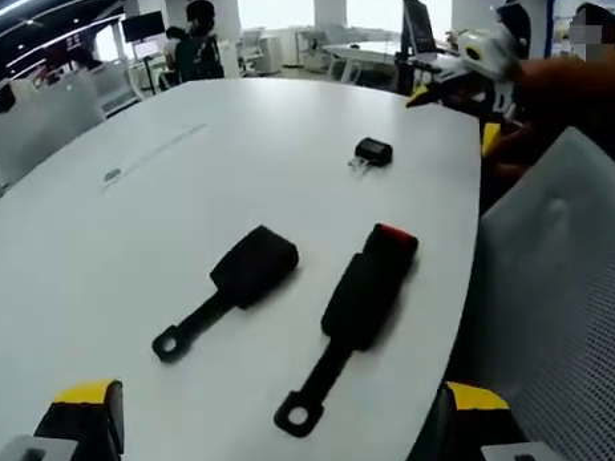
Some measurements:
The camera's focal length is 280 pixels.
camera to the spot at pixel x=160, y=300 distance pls About 24.5 cm.
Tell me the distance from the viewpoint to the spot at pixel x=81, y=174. It's roughly 46.1 cm from the lens.
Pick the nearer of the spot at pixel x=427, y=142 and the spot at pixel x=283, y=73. It looks like the spot at pixel x=427, y=142 is nearer.
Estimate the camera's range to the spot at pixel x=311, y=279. Around 26.7 cm.
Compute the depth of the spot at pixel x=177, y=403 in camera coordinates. About 17.4 cm.
